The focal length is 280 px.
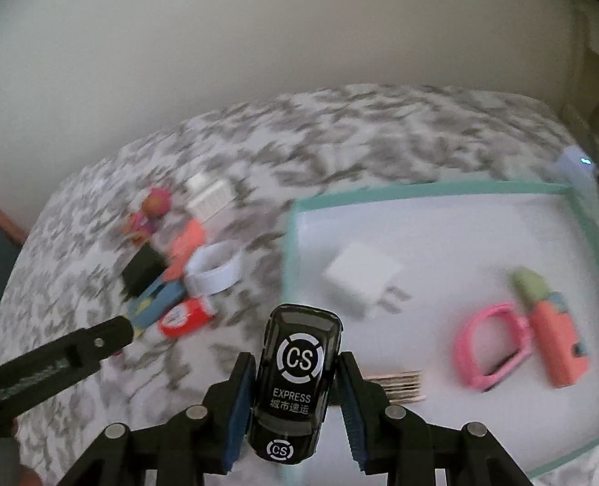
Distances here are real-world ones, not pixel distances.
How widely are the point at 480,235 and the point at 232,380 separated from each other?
0.741 ft

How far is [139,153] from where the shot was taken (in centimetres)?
48.6

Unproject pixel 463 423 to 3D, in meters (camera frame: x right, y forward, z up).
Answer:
(0.112, 0.133, -0.115)

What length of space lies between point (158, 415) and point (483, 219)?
1.121ft

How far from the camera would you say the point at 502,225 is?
207 millimetres

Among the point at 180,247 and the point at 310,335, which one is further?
the point at 180,247

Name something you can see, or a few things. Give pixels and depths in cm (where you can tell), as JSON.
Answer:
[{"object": "black toy car", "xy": [296, 376], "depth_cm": 9.5}, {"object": "pink ring", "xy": [491, 346]}, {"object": "teal-rimmed tray", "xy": [446, 189], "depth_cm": 21.7}, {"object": "white charger", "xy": [360, 281], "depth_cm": 18.5}]

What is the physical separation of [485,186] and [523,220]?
5.4 centimetres

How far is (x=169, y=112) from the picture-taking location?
1.708 ft

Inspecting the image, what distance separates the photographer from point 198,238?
0.269 meters

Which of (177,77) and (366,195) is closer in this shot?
(366,195)

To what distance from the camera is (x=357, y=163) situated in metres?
0.290

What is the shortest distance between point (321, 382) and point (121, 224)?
37.9 centimetres

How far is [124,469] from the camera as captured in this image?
0.141 ft

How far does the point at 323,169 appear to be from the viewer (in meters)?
0.296

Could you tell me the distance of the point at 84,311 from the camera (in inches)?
11.09

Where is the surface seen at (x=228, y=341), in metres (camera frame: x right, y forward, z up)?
(-0.059, 0.214, -0.080)

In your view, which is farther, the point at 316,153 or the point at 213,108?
the point at 213,108
